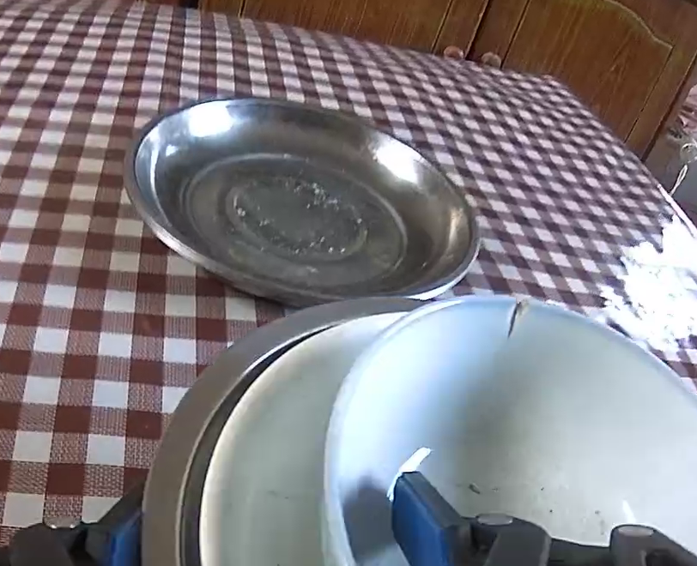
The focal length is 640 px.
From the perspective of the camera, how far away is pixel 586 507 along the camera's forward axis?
0.532 feet

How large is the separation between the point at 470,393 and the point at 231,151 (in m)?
0.287

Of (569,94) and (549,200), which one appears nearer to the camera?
(549,200)

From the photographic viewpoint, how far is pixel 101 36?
1.712 feet

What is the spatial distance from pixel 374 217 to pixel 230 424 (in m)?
0.292

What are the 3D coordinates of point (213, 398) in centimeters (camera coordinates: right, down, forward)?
(-2.8, 2.4, 12.9)

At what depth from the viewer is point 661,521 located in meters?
0.151

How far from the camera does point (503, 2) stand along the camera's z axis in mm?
800

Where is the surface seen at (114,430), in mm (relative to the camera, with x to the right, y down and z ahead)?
(-94, 59, 242)

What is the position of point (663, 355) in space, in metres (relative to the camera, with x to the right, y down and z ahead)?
(0.221, 0.045, 0.407)

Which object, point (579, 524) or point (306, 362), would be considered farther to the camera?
point (579, 524)

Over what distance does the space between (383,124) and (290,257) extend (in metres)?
0.234

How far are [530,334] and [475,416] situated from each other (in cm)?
2.6

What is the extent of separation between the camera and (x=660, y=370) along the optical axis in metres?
0.160

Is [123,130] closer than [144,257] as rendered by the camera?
No

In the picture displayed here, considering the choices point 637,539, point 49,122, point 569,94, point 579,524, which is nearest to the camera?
point 637,539

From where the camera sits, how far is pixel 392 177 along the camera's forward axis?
427 mm

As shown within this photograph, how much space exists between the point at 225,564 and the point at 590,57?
934mm

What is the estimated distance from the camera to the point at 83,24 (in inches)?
21.06

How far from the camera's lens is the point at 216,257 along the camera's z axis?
32.7 cm

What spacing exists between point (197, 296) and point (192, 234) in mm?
40

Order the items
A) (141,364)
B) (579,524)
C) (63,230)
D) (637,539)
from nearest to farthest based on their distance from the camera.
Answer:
(637,539) → (579,524) → (141,364) → (63,230)

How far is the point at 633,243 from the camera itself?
0.522m
